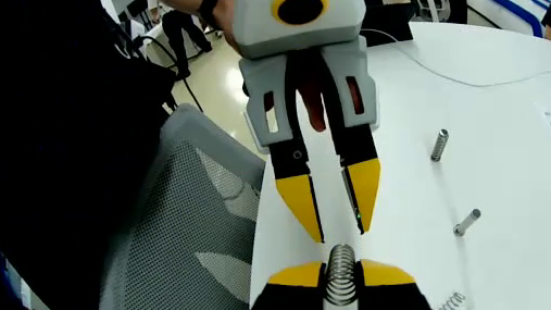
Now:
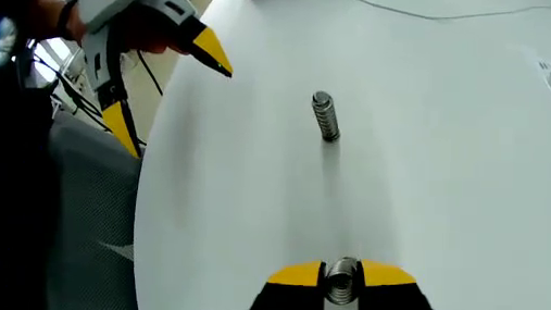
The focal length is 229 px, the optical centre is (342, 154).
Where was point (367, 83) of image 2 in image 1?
[450, 127]
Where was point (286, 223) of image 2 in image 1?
[419, 206]
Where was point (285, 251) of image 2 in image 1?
[421, 223]
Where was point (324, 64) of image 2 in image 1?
[421, 114]
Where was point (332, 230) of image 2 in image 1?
[447, 208]
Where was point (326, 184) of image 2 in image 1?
[439, 183]
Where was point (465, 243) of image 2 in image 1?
[515, 213]
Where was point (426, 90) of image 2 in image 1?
[482, 133]
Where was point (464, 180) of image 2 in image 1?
[509, 181]
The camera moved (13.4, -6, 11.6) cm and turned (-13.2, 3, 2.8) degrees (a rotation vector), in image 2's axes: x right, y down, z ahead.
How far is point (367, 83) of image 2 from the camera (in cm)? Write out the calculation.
Match in image 1: (450, 127)
Lens distortion: too large to triangulate
Depth by eye: about 23.0 cm
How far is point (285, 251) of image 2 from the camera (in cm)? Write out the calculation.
Match in image 1: (421, 223)
Lens distortion: too large to triangulate
Depth by eye: about 17.0 cm
